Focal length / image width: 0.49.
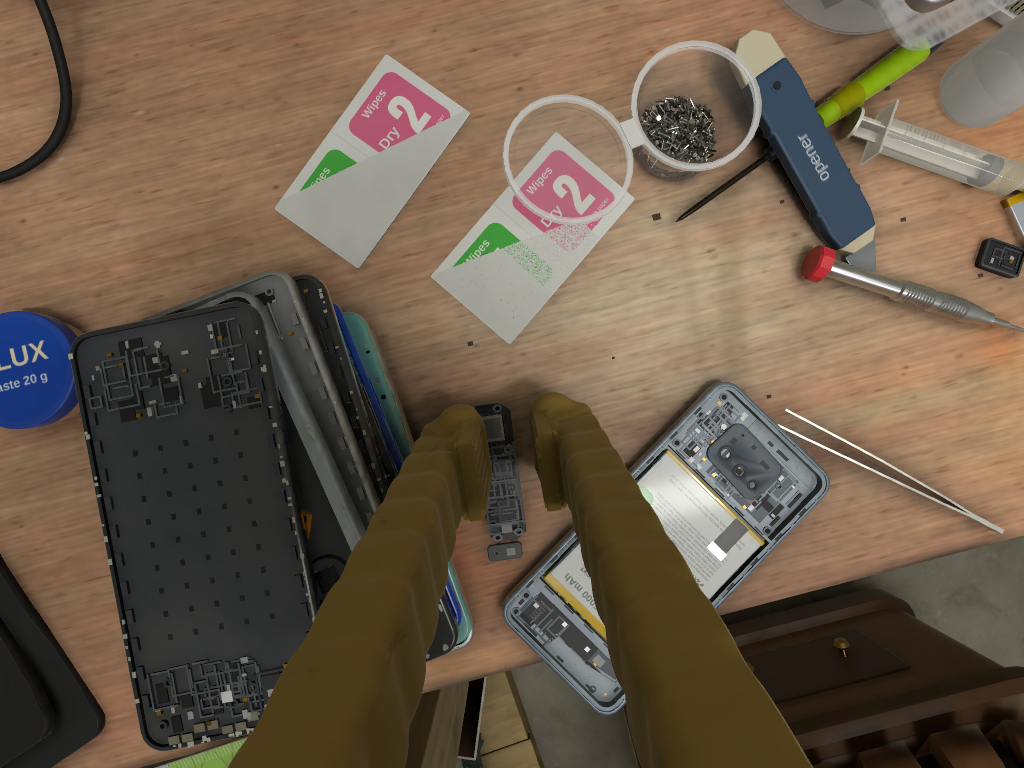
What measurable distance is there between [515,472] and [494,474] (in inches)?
0.41

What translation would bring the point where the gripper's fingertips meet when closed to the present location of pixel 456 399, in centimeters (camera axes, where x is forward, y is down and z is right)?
(2.8, -2.0, -2.7)

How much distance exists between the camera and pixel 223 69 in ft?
0.86

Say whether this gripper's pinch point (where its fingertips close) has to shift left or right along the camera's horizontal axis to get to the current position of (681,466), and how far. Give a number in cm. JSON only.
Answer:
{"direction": "right", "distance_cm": 8.2}

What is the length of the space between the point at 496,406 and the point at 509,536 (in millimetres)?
64

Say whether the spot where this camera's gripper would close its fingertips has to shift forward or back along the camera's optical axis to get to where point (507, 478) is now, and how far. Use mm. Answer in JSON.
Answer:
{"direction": "forward", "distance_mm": 24}

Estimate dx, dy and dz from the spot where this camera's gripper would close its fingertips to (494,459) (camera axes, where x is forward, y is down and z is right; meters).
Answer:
(0.024, 0.009, -0.008)

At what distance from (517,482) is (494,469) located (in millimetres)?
13

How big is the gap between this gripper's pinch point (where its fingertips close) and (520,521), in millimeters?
46

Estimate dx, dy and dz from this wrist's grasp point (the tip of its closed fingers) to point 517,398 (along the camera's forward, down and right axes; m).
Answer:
(0.028, -0.021, 0.004)

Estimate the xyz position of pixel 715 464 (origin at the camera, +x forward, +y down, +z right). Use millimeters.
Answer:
(253, 39, 99)

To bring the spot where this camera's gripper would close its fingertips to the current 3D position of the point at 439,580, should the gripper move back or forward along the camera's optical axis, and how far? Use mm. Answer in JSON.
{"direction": "back", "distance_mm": 84}

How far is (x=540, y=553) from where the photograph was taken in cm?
25.9

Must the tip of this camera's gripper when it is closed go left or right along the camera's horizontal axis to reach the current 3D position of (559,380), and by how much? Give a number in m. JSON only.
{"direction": "right", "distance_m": 0.024}

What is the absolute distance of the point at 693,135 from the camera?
0.26m

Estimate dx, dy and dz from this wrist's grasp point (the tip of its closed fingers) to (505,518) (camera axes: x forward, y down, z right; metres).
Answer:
(0.024, 0.038, -0.002)

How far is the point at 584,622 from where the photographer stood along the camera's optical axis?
9.84 inches

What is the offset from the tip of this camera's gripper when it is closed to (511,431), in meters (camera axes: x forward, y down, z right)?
(0.026, -0.004, 0.001)

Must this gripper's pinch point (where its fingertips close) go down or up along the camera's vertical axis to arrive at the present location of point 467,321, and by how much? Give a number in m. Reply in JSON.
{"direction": "up", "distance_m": 0.059}

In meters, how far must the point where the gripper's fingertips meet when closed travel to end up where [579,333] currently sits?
0.07
